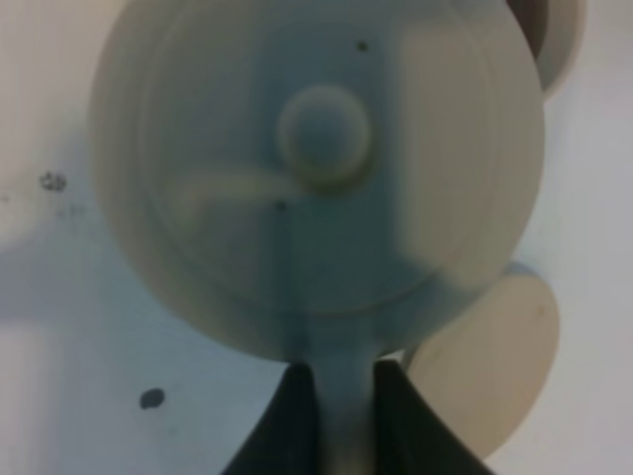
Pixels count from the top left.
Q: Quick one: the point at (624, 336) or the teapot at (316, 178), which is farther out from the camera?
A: point at (624, 336)
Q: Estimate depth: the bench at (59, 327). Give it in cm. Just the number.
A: 17.5
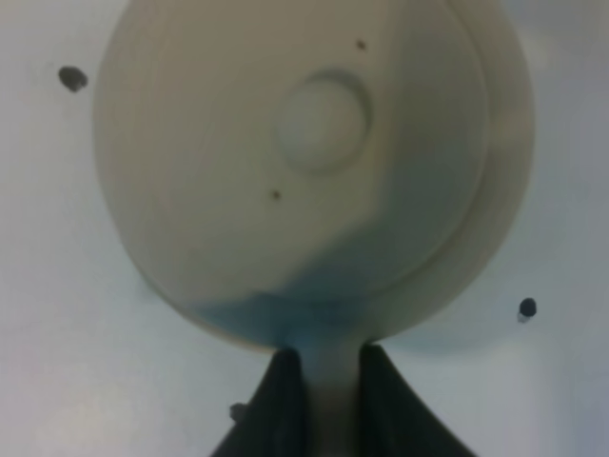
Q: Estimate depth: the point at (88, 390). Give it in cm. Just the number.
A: 16.9
